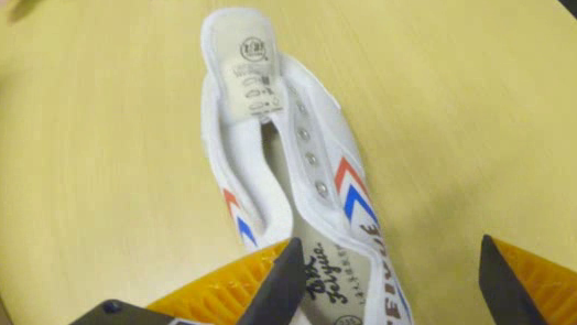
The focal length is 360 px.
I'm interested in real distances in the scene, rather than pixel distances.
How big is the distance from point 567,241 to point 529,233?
41 mm

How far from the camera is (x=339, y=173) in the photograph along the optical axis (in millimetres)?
206

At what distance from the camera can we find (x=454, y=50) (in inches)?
12.42

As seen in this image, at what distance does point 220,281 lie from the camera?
0.411 ft

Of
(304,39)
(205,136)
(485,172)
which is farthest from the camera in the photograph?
(304,39)

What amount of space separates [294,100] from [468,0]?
30.4cm

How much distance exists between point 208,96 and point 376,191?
13.7 cm

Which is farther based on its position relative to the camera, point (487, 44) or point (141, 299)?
point (487, 44)

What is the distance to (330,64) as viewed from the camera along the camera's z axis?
30.5 centimetres

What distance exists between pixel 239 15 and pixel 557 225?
298 mm

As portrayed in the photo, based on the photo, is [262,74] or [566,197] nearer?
[262,74]

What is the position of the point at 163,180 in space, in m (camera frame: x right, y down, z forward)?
(-0.094, 0.017, 0.258)

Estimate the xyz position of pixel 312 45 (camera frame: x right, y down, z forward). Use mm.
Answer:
(18, -121, 315)

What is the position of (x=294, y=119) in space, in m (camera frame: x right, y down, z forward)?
(0.003, -0.028, 0.211)

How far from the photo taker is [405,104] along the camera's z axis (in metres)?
0.29

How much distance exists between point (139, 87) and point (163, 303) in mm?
238

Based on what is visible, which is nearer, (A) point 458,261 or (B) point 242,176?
(B) point 242,176

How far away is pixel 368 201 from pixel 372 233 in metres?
0.02

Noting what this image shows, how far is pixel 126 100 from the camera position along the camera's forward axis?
0.940 ft

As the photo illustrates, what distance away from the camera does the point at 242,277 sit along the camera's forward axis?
0.421 ft

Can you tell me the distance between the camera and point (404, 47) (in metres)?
0.32

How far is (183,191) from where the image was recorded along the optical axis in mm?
255

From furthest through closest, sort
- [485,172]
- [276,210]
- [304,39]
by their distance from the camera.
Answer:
[304,39] → [485,172] → [276,210]
